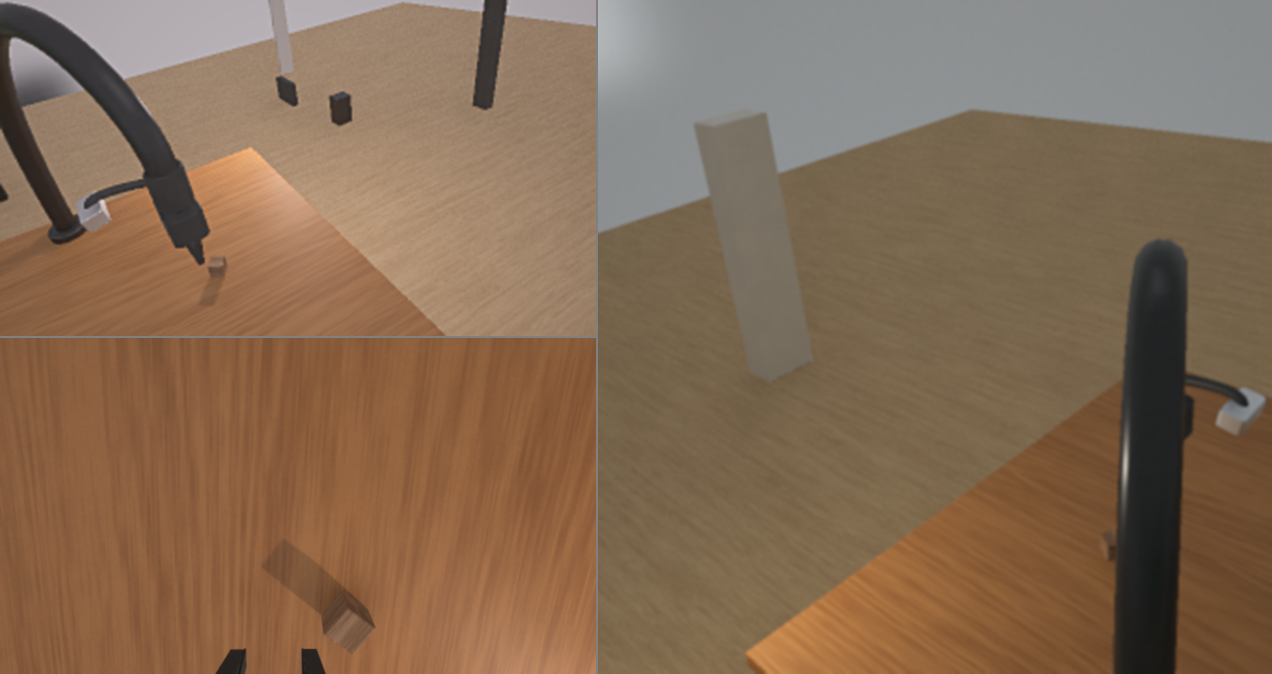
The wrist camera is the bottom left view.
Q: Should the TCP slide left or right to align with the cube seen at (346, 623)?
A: right
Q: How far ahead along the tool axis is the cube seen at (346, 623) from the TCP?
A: 76 mm
